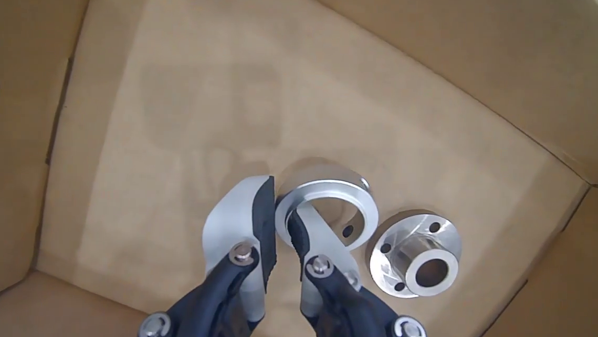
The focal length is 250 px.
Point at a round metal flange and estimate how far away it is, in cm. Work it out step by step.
Pixel: (414, 258)
Edges: (414, 212), (414, 297)
Apparent size = 297 − 212 = 85 px
Real size ≈ 4.7 cm
Distance = focal length × real size / apparent size = 250 × 4.7 / 85 = 13.8 cm
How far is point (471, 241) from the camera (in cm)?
15.1
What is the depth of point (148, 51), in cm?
11.5
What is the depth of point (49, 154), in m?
0.125
